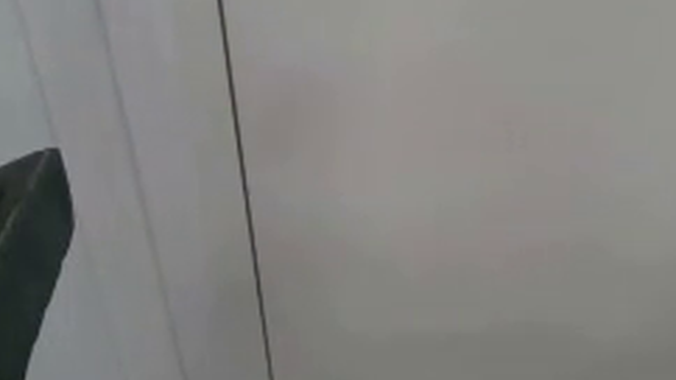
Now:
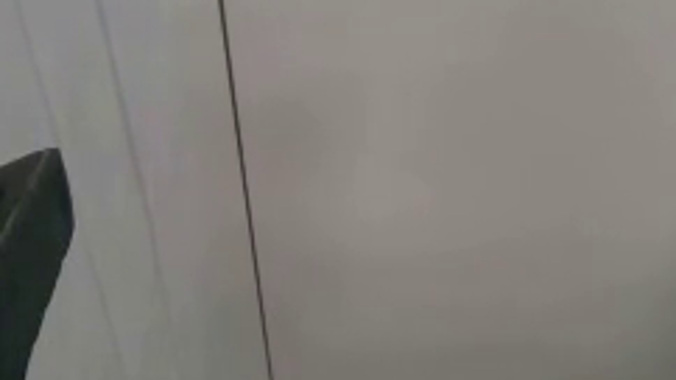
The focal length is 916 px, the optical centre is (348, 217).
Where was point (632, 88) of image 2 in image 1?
[603, 244]
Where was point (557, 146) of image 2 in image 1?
[538, 290]
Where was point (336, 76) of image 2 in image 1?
[343, 240]
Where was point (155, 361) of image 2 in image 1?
out of view
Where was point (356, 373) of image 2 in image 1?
out of view
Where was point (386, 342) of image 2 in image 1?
out of view
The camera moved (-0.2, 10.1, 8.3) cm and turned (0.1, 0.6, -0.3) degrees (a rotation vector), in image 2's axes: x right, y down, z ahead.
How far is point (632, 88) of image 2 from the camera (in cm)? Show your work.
In image 1: (603, 244)
Lens distortion: small
Corrected for the turn = (603, 244) rotated by (-0.1, -0.6, 0.3) degrees = (593, 247)
Shift in y = 247 - 88 = 159 px
Pixels from centre = 247 - 217 = 30 px
Depth = (focal length · move down - pixels from centre · move ahead) / shift = (916 · 10.1 - 30 · 8.3) / 159 = (9251.6 - 249) / 159 = 9002.6 / 159 = 56.6 cm
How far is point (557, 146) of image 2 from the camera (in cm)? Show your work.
In image 1: (538, 290)
Lens distortion: small
Corrected for the turn = (538, 290) rotated by (-0.1, -0.6, 0.3) degrees = (528, 292)
Shift in y = 292 - 146 = 146 px
Pixels from centre = 292 - 217 = 75 px
Depth = (focal length · move down - pixels from centre · move ahead) / shift = (916 · 10.1 - 75 · 8.3) / 146 = (9251.6 - 622.5) / 146 = 8629.1 / 146 = 59.1 cm
